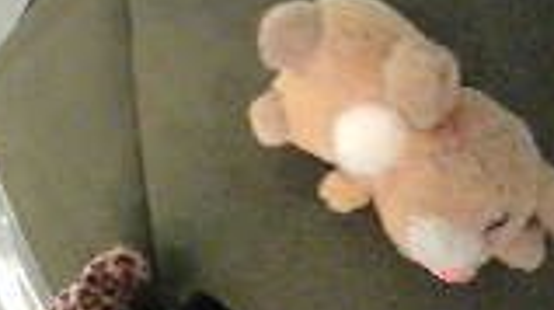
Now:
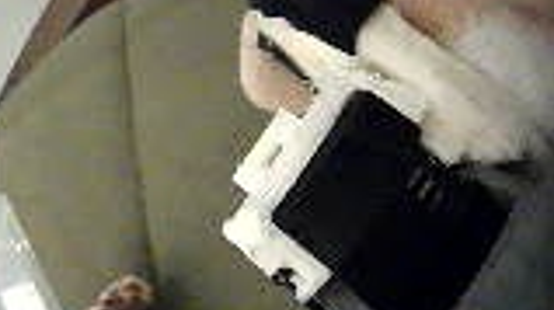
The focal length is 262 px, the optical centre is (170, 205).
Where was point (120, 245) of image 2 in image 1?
[114, 210]
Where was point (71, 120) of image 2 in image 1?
[62, 68]
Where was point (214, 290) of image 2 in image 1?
[224, 269]
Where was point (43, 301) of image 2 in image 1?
[29, 274]
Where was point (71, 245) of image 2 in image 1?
[58, 211]
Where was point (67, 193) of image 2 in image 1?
[55, 151]
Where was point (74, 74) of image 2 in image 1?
[68, 18]
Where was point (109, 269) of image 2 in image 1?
[101, 238]
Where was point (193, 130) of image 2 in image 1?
[206, 69]
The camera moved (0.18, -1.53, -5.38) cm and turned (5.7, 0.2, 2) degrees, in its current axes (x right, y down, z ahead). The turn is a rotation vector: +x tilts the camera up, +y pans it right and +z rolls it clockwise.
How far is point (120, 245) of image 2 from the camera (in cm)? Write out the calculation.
Match in image 1: (114, 210)
Lens distortion: small
Corrected for the turn = (114, 210) rotated by (-5.7, -0.2, -2) degrees = (113, 238)
Shift in x = 113 − 120 = -7 px, too small to triangulate
Depth ≈ 33.3 cm
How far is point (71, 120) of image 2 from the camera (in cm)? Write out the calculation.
Match in image 1: (62, 68)
Lens distortion: too large to triangulate
Depth ≈ 38.8 cm
